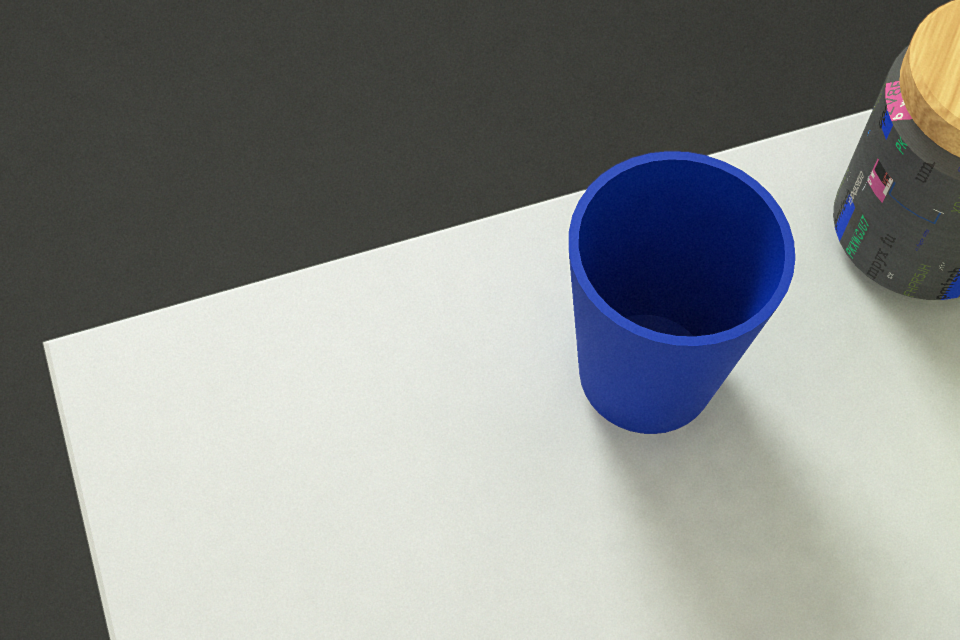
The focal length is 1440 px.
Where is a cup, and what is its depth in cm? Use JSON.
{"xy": [672, 279], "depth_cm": 47.9}
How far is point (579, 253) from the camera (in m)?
0.415
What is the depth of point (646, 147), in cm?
139.8
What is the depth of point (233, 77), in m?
1.428
